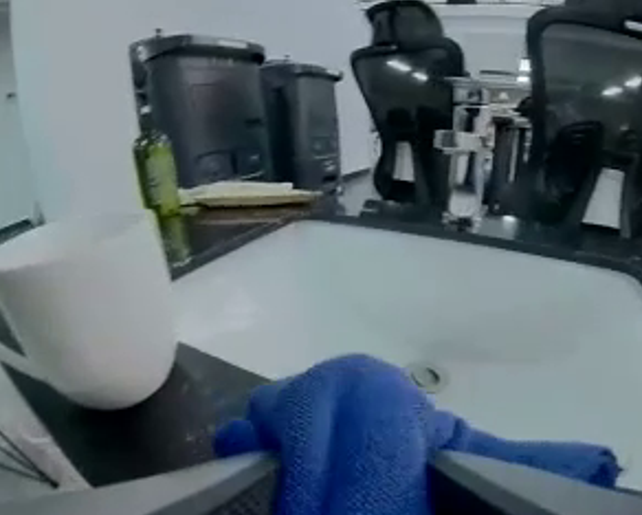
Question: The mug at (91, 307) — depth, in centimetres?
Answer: Looks like 12 centimeters.

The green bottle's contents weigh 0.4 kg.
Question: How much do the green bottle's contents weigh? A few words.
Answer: 0.4 kg

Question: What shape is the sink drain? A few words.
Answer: Round

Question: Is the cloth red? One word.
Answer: No

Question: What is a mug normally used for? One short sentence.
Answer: It is used for drinking hot drinks such as coffee or tea.

